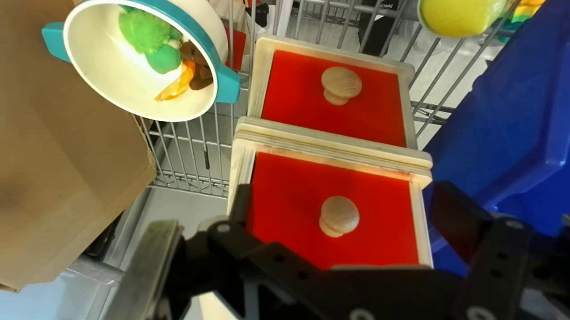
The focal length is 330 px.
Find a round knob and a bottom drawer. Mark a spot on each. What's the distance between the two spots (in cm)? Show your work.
Round knob: at (339, 214), depth: about 19.5 cm
Bottom drawer: at (329, 116), depth: about 25.4 cm
Difference in the image plane: about 6.7 cm
Depth difference = 25.4 - 19.5 = 5.9 cm
Straight-line distance = sqrt(difference in the image plane^2 + depth difference^2) = sqrt(6.7^2 + 5.9^2) = 8.9 cm
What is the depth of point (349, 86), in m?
0.255
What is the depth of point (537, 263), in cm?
11.2
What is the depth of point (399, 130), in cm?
25.9
